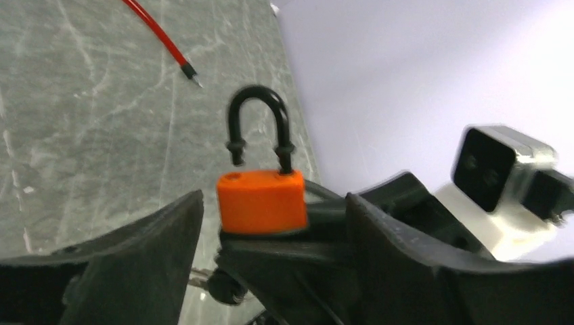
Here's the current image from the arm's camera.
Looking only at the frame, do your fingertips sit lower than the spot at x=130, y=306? No.
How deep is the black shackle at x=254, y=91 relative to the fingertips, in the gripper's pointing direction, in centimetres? Approx. 2.8 cm.
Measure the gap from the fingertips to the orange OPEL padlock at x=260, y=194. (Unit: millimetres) Approx. 19 mm.
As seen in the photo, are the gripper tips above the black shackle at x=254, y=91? No.
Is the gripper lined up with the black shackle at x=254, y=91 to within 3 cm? No.
